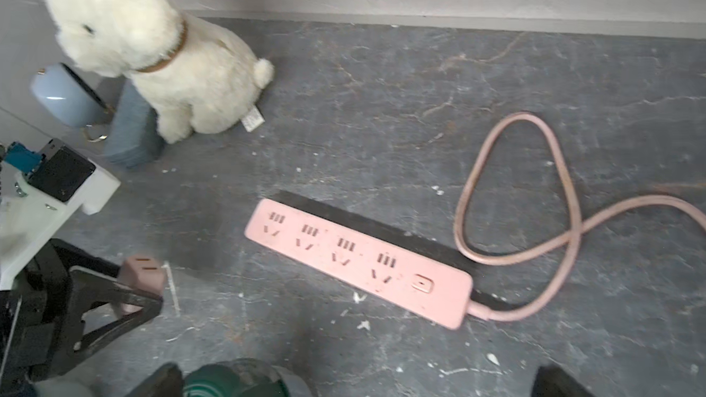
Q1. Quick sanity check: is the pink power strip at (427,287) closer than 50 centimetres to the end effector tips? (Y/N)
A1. Y

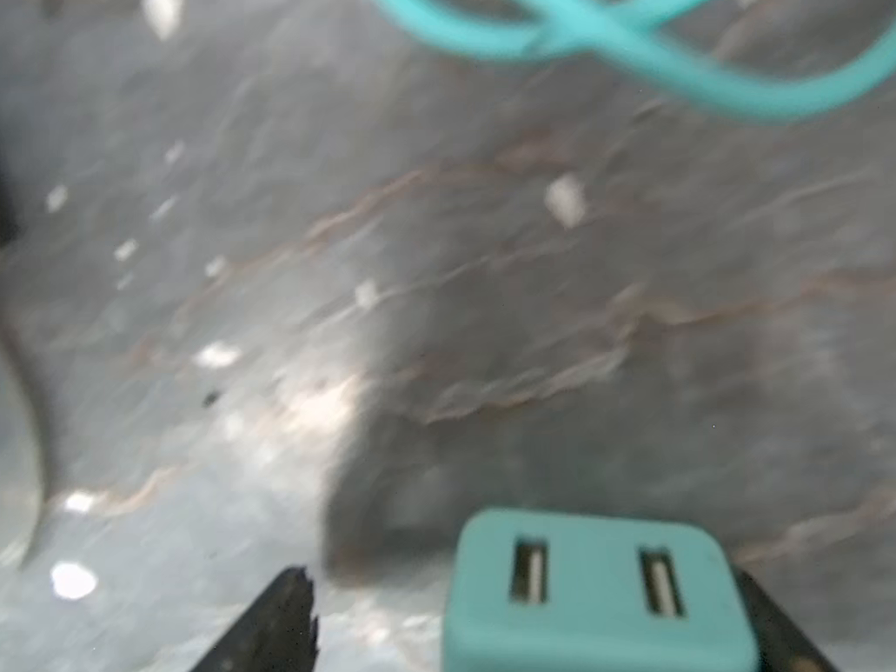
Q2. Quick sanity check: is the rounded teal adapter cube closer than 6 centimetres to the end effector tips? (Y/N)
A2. Y

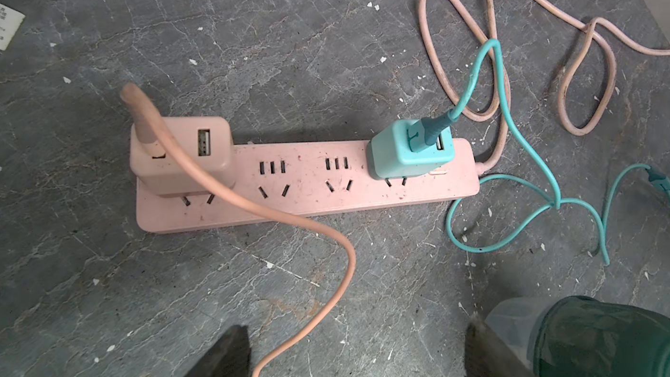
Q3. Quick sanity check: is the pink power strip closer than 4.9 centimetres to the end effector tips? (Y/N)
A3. N

